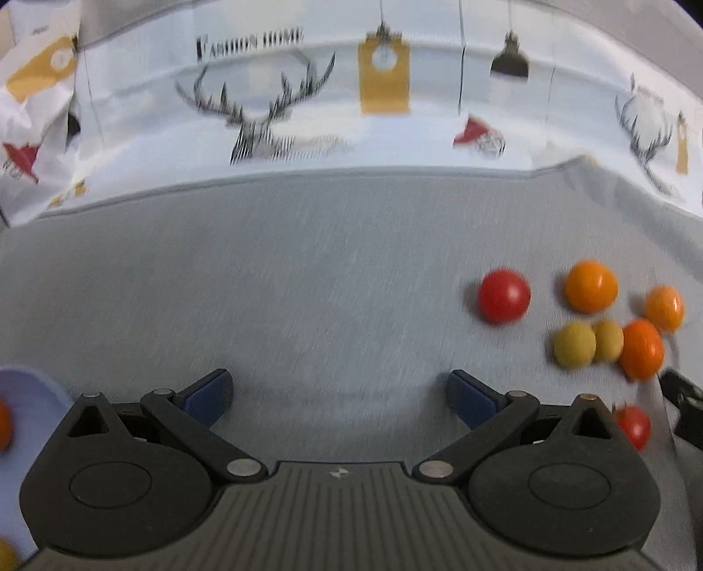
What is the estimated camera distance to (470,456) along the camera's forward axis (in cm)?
6.3

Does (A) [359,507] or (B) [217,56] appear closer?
(A) [359,507]

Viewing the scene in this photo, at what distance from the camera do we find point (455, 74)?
312 mm

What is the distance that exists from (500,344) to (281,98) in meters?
0.345

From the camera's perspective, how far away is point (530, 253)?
199 millimetres

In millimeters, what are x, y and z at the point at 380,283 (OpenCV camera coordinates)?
(21, -6, 182)

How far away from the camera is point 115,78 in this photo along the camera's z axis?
0.883 ft

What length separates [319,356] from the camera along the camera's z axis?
0.497ft

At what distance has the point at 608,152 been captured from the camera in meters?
0.326

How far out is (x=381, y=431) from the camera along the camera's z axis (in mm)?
127

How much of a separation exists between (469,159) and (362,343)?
23.2 cm

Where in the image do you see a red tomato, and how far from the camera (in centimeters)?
[503,295], 15.4 centimeters

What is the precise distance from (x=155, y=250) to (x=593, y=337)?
27.9 cm

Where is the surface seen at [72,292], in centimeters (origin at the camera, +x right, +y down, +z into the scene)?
(-19.5, -0.1, 17.6)

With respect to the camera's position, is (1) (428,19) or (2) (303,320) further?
(1) (428,19)

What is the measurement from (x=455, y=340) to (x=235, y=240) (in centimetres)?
15.0

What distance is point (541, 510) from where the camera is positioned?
0.136 feet

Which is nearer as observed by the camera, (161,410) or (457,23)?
(161,410)

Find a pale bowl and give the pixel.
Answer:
(31, 391)
